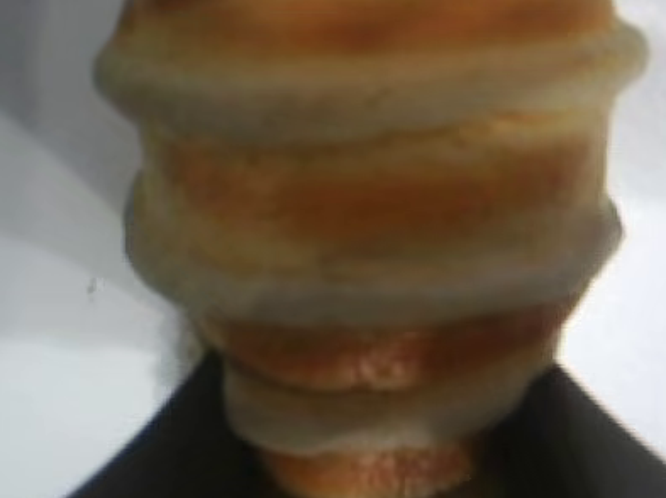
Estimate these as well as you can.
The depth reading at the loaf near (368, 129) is 3.1 inches.
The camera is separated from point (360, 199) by 3.2 inches.
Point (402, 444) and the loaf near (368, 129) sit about 1.3 inches from each other.
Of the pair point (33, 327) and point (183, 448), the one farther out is point (33, 327).
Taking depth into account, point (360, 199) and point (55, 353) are 3.8 inches apart.
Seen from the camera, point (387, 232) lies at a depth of 3.2 inches.
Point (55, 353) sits 6.2 inches from the camera.
